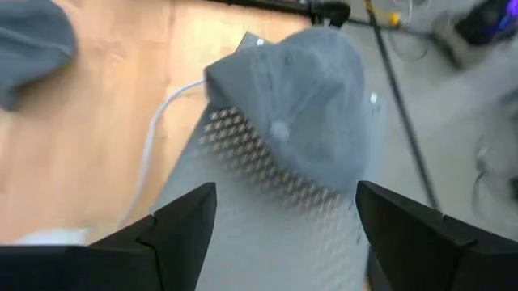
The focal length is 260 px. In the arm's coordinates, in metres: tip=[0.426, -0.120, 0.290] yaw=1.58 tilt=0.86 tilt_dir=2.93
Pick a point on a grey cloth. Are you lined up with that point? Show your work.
Grey cloth: at (292, 82)
Where the gripper would land if lowered straight down: (230, 239)
Gap right in the image ≈ 0.026 m
Gap up in the image ≈ 0.102 m
Image right, in the arm's axes = (cos(yaw), sin(yaw)) = (cos(1.58), sin(1.58)) = (-0.009, 1.000)
Image up, in the arm's axes = (-sin(yaw), cos(yaw)) = (-1.000, -0.009)
Move = gap right × image right + gap up × image up = 0.026 × (-0.009, 1.000) + 0.102 × (-1.000, -0.009) = (-0.102, 0.025) m
Goal = tip + move = (0.426, -0.120) + (-0.102, 0.025) = (0.324, -0.095) m
Length of the move = √((-0.102)² + 0.025²) = 0.105 m
Lined up (within 0.02 m)? 0.105 ≥ 0.02, so no
